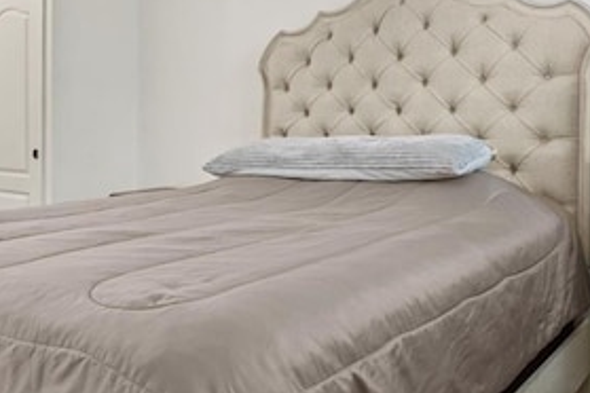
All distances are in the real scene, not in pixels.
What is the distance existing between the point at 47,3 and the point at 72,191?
1.07m

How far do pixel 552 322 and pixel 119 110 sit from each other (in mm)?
2869

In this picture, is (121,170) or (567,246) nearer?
(567,246)

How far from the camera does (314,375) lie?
94 cm

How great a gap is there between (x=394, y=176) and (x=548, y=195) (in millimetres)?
572

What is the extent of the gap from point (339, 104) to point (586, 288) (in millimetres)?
1256

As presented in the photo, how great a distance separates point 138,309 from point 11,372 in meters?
0.19

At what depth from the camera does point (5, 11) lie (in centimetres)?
396

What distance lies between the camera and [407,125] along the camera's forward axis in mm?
2775

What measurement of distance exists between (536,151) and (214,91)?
186 centimetres

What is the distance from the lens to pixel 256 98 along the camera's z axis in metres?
3.51

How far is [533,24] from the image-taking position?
8.06ft

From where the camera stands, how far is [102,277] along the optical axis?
3.65 ft

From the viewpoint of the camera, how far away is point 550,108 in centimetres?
241

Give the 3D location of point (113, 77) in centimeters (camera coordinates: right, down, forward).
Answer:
(-110, -72, 395)

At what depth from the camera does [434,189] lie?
217 cm

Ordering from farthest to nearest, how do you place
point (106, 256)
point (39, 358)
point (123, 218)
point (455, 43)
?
1. point (455, 43)
2. point (123, 218)
3. point (106, 256)
4. point (39, 358)

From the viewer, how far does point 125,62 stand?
13.1 feet

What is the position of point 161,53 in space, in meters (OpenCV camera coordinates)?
(-0.80, -0.86, 3.93)

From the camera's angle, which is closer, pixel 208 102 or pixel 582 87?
pixel 582 87

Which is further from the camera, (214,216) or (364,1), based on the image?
(364,1)

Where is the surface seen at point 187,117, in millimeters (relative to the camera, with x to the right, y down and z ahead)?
(-628, -466, 3843)

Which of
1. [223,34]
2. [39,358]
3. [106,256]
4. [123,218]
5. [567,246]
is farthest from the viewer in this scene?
[223,34]
